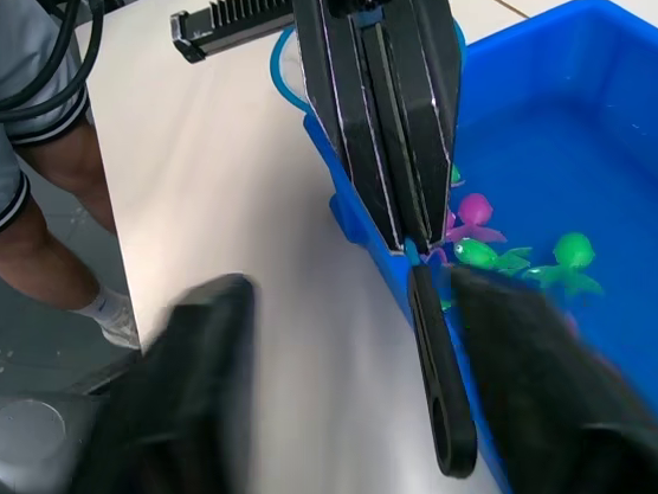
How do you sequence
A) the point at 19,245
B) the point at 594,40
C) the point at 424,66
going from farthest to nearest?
the point at 19,245 > the point at 594,40 > the point at 424,66

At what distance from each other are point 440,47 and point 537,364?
0.068 metres

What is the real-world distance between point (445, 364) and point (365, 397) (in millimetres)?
173

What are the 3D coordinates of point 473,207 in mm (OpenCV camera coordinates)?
(76, -20, 244)

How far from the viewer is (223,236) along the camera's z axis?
331mm

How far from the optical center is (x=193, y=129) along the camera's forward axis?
407 millimetres

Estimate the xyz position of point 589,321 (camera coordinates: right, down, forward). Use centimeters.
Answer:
(12.2, 3.5, 21.7)

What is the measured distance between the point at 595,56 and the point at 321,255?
0.194 metres

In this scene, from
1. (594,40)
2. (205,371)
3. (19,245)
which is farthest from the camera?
(19,245)

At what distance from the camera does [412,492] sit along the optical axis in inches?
8.38

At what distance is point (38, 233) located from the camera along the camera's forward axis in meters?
0.765

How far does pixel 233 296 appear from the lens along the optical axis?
8.0cm

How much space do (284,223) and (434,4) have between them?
0.232 meters

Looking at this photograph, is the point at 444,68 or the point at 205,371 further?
the point at 444,68

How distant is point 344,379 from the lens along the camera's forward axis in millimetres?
248

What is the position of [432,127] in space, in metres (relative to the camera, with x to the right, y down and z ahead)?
(0.021, -0.025, 0.096)

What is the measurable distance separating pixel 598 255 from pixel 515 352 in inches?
7.99

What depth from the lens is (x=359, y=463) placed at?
0.224 metres

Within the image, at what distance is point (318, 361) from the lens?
25.6cm

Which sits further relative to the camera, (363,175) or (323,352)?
(323,352)

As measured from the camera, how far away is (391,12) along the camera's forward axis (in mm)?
99

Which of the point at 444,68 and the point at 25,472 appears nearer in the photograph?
the point at 444,68
